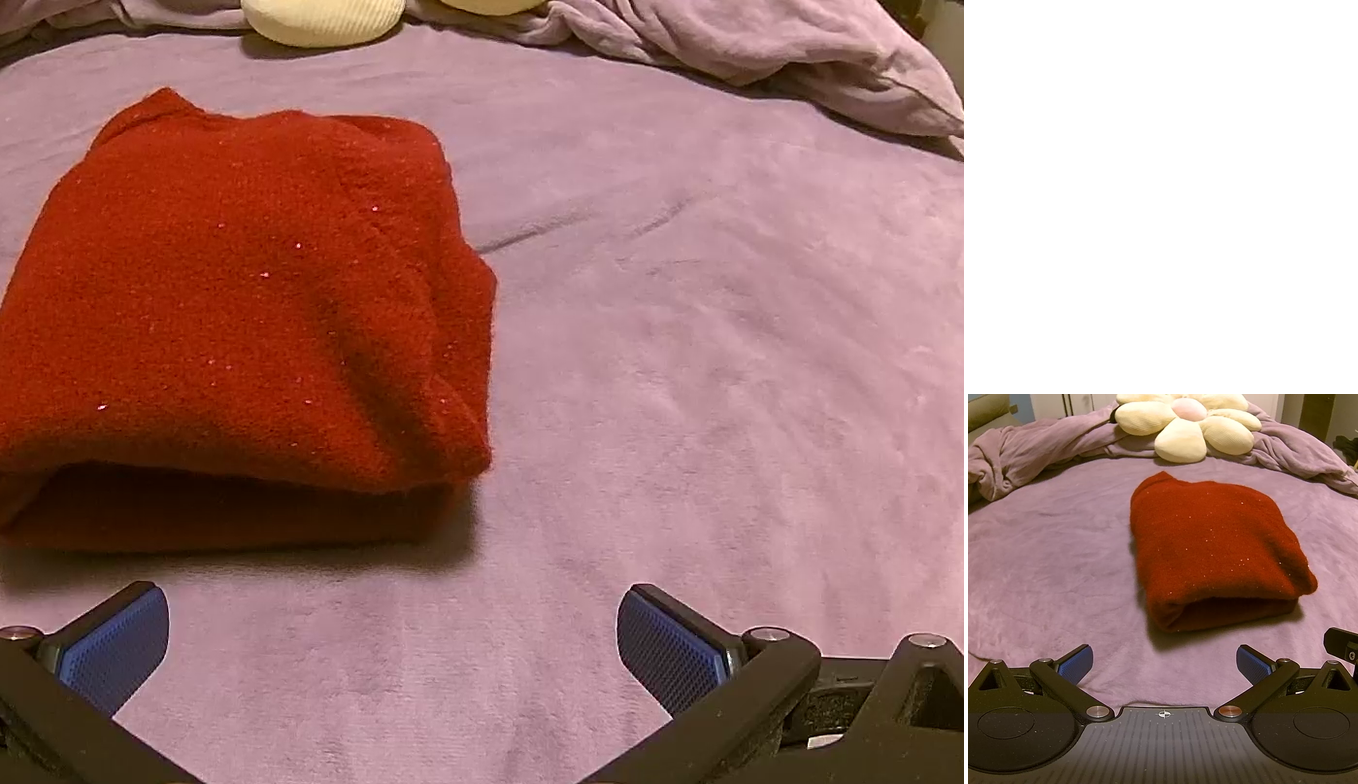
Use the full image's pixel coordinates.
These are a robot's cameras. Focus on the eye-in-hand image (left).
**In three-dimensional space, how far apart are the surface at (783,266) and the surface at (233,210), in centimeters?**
33.2 centimeters

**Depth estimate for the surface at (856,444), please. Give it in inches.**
13.3 inches

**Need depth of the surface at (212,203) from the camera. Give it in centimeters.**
29.4 centimeters

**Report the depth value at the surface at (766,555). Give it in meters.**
0.296 meters

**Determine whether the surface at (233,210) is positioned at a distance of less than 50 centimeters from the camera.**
yes

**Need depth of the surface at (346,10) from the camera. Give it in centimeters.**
60.9 centimeters

